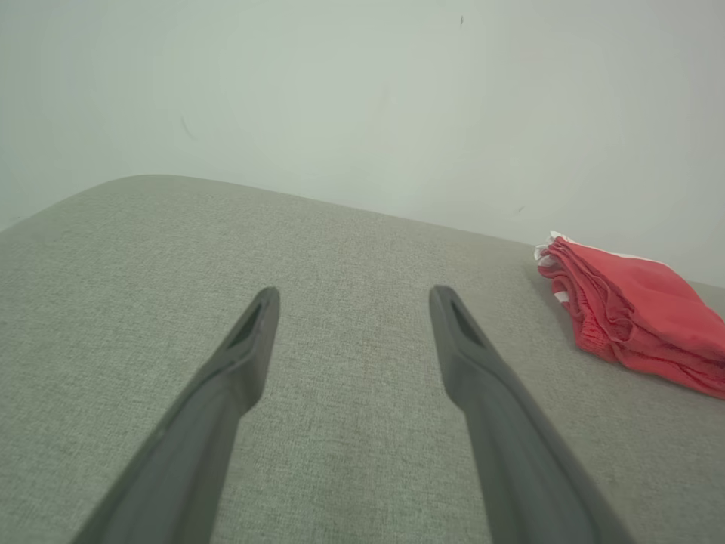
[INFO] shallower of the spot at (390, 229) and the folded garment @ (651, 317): folded garment @ (651, 317)
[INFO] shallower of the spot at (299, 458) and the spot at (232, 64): spot at (299, 458)
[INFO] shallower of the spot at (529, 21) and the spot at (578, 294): spot at (578, 294)
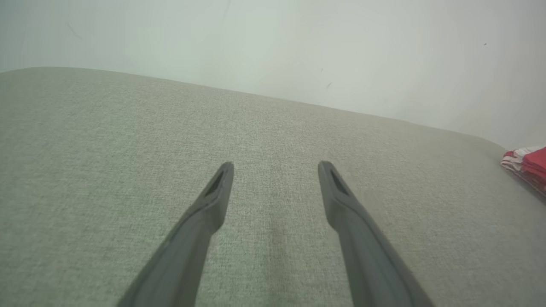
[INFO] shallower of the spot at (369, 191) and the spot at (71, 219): spot at (71, 219)
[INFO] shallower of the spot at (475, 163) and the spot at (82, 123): spot at (82, 123)
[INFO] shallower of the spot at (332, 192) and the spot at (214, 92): spot at (332, 192)
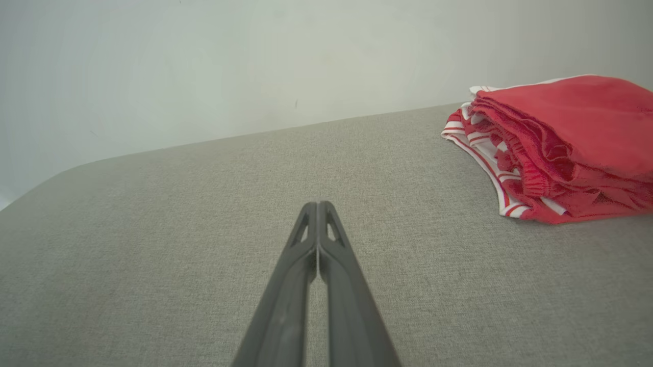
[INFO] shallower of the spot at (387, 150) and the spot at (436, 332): spot at (436, 332)
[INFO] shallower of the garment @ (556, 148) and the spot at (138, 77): garment @ (556, 148)
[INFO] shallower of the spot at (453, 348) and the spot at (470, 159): spot at (453, 348)
